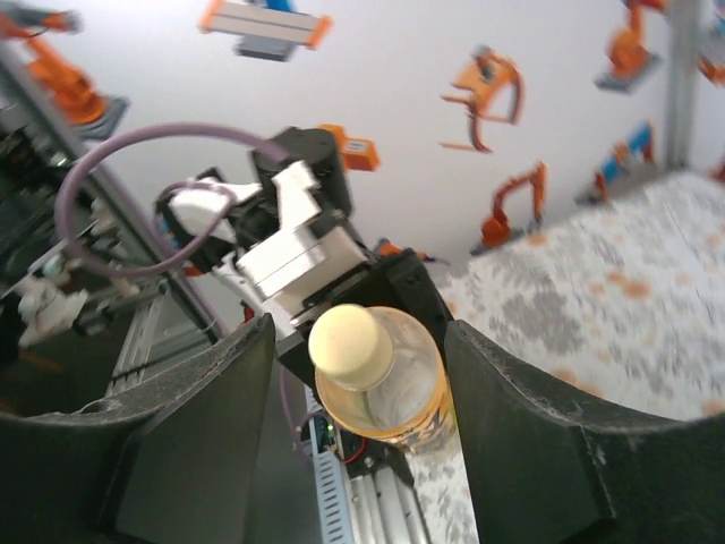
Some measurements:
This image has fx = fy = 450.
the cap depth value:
16.8 cm
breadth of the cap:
3.4 cm
